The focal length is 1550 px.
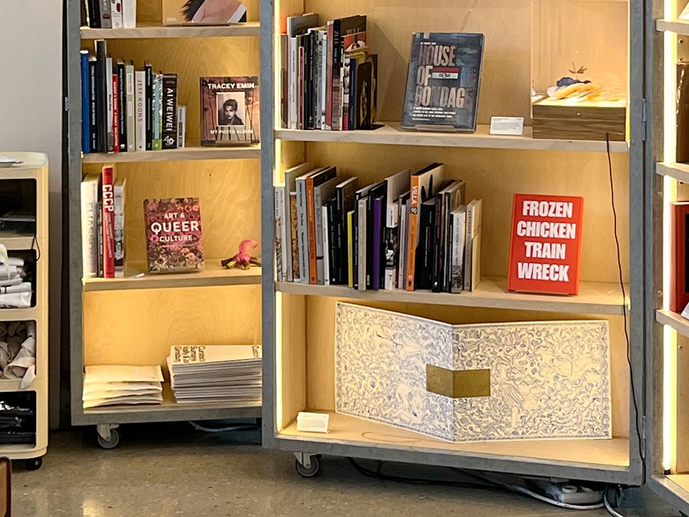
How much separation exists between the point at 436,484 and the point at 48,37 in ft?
6.62

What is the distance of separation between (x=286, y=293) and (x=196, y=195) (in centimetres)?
75

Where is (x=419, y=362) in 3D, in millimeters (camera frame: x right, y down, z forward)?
(231, 323, 4874)

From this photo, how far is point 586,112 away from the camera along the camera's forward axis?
4531mm

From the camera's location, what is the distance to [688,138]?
4.40 meters

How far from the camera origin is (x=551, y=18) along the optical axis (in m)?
4.67

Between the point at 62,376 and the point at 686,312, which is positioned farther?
the point at 62,376

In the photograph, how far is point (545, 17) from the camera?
467cm

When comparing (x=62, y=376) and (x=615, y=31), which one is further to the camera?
(x=62, y=376)

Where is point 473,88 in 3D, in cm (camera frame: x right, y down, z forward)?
(39, -51, 470)

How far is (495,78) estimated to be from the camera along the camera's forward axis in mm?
4906

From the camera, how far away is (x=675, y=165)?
172 inches

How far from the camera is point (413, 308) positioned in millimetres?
5098

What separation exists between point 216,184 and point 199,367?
26.9 inches

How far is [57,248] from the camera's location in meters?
5.56

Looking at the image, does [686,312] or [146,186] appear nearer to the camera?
[686,312]

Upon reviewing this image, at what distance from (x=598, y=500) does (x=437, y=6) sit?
5.26 ft

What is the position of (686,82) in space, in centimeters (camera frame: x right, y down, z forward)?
(95, -49, 438)

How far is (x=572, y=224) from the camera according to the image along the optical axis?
4.74 m

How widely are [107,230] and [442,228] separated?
1.22m

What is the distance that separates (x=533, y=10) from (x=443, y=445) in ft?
4.41
